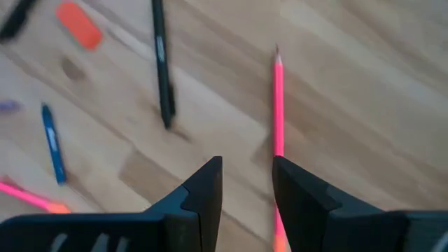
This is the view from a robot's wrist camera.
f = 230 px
The forward offset of the pink pencil at [279, 105] from the gripper's fingertips along the gripper's pointing direction is 0.096 meters.
The lateral shift required before the jaws line up with the pink pencil at [279, 105] is 0.033 meters to the right.
According to the wrist camera, the pink pencil at [279, 105] sits relative to the claw's center line at 0.004 meters up.
